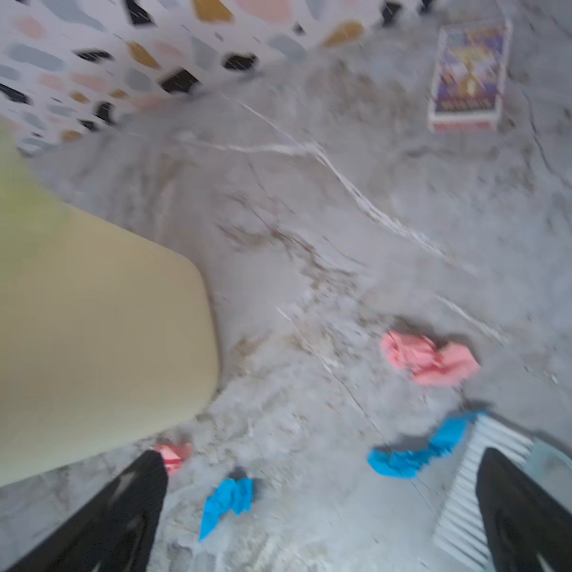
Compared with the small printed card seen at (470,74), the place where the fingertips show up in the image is lower.
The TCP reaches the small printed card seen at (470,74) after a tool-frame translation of 14.0 cm right, 11.5 cm up and 27.8 cm forward.
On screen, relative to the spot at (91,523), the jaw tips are higher.
